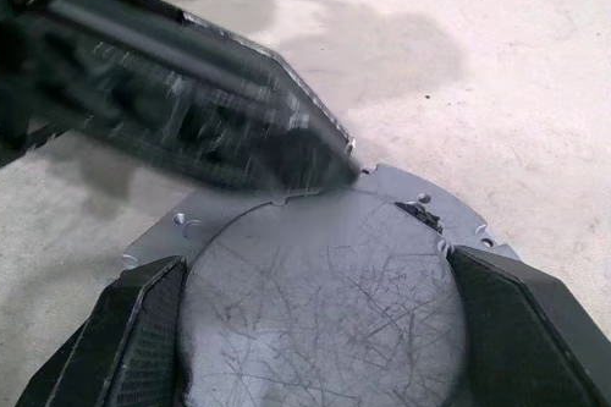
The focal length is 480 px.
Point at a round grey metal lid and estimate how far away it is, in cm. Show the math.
Location: (321, 318)
Endpoints: (181, 343), (463, 324)
Span in the image = √((463 − 181)² + (343 − 324)²) = 283 px
True span ≈ 5.4 cm
Depth = focal length × true span / span in the image = 480 × 5.4 / 283 = 9.2 cm
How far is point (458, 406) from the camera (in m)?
0.087
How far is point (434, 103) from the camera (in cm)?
16.9
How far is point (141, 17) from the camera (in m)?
0.089
